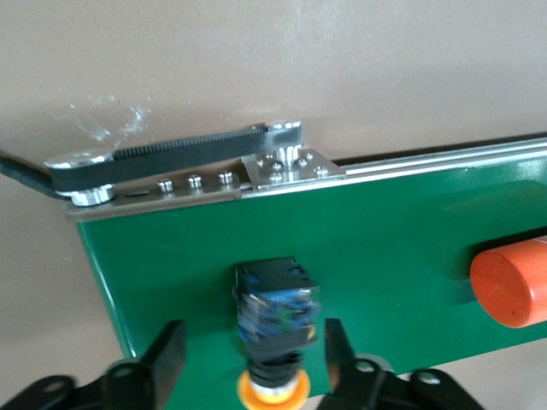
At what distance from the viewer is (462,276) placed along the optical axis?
0.208 m

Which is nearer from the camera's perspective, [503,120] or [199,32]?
[199,32]

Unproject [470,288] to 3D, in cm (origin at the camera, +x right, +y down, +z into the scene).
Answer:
(12.6, 5.2, 21.3)

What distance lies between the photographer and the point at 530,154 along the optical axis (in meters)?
0.187

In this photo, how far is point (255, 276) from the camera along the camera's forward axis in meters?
0.165

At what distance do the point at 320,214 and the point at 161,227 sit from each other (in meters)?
0.080

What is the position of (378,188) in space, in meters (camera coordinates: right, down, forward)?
(0.053, -0.011, 0.174)

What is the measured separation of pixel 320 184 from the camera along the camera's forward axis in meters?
0.168

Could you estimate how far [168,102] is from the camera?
7.93 inches

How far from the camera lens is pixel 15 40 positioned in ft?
0.573

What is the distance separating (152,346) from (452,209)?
16.9cm

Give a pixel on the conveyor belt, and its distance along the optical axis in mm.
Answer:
[385,248], 189 mm

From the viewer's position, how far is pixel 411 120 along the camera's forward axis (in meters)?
0.240

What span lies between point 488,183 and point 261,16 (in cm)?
16.3

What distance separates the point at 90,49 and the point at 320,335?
8.38 inches

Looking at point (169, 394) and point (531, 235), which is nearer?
point (169, 394)

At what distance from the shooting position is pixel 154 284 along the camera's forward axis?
0.171 m

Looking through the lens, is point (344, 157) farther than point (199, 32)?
Yes

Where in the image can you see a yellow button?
(273, 400)
